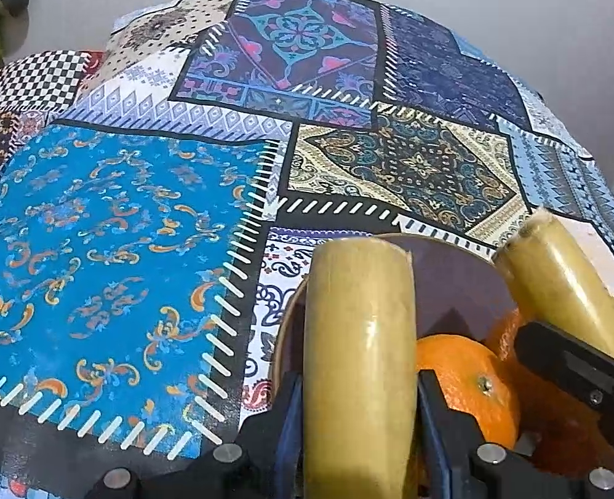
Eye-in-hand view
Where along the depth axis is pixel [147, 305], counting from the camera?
In camera coordinates, pixel [147, 305] has a depth of 167 millimetres.

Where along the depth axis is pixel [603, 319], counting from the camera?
In camera coordinates, pixel [603, 319] has a depth of 104 millimetres.

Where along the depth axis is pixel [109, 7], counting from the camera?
In camera coordinates, pixel [109, 7] has a depth of 978 millimetres.

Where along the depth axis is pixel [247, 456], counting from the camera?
In camera coordinates, pixel [247, 456] has a depth of 74 millimetres.

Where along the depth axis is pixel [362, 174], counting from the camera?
In camera coordinates, pixel [362, 174] has a depth of 304 millimetres.

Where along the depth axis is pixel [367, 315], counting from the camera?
In camera coordinates, pixel [367, 315] has a depth of 103 millimetres.

